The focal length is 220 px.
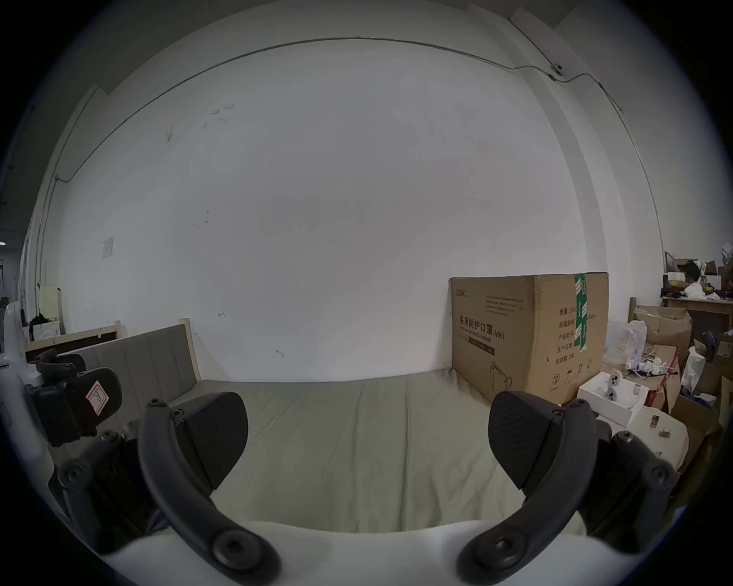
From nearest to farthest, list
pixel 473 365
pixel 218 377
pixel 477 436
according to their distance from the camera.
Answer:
pixel 477 436, pixel 473 365, pixel 218 377

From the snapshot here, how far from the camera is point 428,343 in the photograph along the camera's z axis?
3.638 ft

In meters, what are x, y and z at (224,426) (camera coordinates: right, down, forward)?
(-0.057, 0.054, 0.064)

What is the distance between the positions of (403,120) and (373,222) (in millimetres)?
733

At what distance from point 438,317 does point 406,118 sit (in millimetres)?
1228

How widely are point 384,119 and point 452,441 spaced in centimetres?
159.7

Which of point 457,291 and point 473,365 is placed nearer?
point 473,365

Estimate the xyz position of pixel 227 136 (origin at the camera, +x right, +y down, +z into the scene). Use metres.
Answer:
(-0.905, -1.022, 0.975)

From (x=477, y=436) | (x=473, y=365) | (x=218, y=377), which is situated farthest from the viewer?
(x=218, y=377)

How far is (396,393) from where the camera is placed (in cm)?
88.8

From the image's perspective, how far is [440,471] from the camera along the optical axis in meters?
0.415

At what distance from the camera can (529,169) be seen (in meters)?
1.096

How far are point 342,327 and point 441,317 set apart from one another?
0.525 meters

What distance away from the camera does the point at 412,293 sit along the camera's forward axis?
109.3 cm

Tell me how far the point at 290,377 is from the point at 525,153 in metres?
2.172

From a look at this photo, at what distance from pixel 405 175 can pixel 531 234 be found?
0.897 metres

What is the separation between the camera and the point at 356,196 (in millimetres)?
1054

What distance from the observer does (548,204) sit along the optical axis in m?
1.108

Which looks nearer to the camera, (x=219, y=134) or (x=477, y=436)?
(x=477, y=436)

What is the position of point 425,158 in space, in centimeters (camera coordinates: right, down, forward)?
(33.7, -77.5, 106.5)

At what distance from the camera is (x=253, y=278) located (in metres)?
1.035

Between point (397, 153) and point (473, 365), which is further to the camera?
point (397, 153)

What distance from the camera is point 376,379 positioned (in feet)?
3.472
